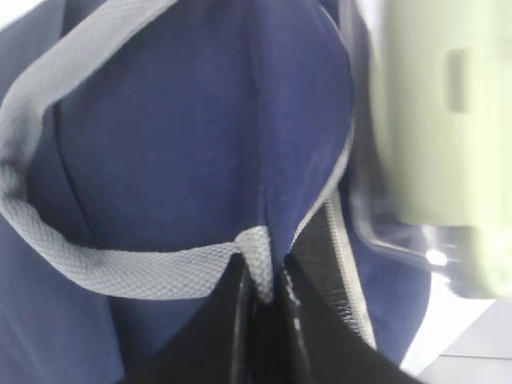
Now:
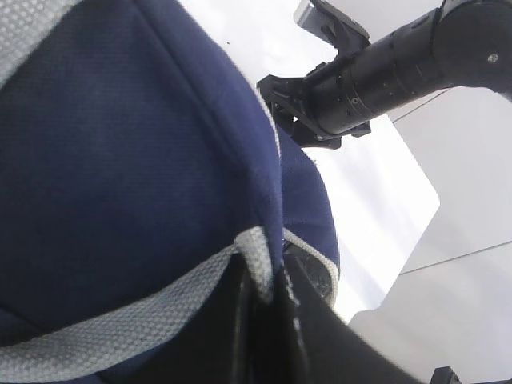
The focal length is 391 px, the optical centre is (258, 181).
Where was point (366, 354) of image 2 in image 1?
on the gripper
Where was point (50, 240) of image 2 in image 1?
hidden
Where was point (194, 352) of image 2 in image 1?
on the gripper
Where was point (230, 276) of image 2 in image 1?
on the gripper
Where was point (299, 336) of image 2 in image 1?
on the gripper
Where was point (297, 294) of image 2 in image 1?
on the gripper
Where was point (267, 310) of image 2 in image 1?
on the gripper
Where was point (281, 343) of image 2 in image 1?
on the gripper
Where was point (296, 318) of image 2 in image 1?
on the gripper
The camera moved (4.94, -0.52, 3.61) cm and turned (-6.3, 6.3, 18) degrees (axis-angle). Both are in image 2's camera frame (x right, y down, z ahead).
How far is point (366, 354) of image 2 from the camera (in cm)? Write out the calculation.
Match in image 1: it moves with the camera, so can't triangulate
Depth ~ 6.9 cm
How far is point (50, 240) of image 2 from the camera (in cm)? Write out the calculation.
Match in image 1: hidden, so can't triangulate
Depth ~ 11.8 cm
